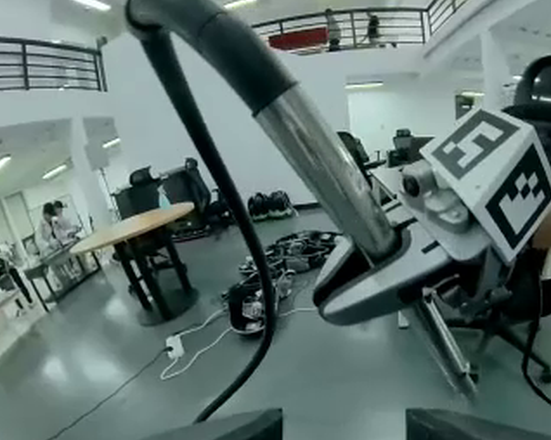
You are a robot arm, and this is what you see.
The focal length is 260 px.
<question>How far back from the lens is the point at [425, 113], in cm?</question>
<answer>Roughly 599.2cm from the viewpoint.</answer>
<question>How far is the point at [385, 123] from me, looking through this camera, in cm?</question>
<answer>It's about 627.9cm away.</answer>
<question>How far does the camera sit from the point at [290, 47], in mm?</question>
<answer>Maybe 5547mm.</answer>
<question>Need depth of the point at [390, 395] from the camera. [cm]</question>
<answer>Around 89.5cm.</answer>
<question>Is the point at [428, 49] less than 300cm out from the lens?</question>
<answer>No</answer>
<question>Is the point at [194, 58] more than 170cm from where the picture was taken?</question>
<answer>Yes</answer>
